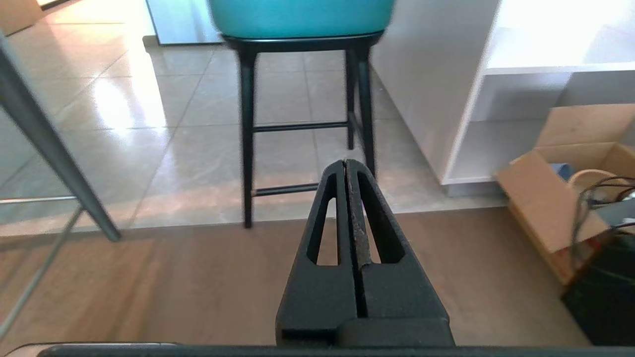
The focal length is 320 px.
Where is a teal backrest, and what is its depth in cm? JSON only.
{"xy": [248, 19], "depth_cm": 61.0}
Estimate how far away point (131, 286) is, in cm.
83.8
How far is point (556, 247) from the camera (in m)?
0.738
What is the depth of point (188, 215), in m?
1.031
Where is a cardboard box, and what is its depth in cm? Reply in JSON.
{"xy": [585, 128], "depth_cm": 88.4}
